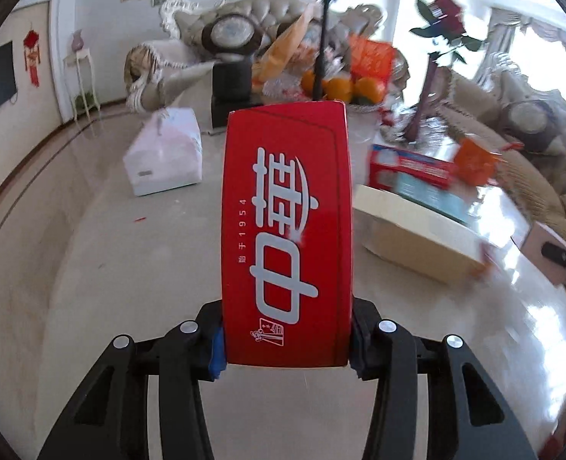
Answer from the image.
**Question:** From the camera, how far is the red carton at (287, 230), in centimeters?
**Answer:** That's 8.1 centimeters.

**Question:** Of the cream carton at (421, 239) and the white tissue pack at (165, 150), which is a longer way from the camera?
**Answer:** The white tissue pack, it's more distant.

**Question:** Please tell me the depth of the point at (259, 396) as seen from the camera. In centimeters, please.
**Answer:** It's roughly 12.5 centimeters from the lens.

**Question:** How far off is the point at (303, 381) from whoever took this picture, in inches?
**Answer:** 5.3 inches.

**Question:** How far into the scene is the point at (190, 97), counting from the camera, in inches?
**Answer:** Close to 21.3 inches.

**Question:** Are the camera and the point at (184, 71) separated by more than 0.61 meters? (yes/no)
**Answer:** Yes.

